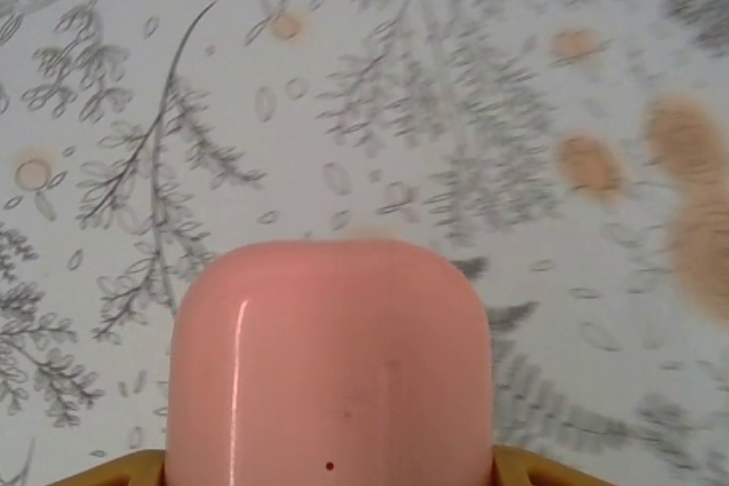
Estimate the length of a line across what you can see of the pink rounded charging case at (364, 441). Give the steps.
Actual span: about 4.3 cm
Opposite edges: (167, 441), (491, 441)
Span in pixels = 491 - 167 = 324 px
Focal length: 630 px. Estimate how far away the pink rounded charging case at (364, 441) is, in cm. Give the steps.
Depth = focal length * actual span / span in pixels = 630 * 4.3 / 324 = 8.4 cm
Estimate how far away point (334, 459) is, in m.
0.077
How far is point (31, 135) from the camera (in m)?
0.180
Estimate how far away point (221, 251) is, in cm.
17.9
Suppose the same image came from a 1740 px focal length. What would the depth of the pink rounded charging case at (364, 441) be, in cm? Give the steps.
Depth = focal length * actual span / span in pixels = 1740 * 4.3 / 324 = 23.1 cm
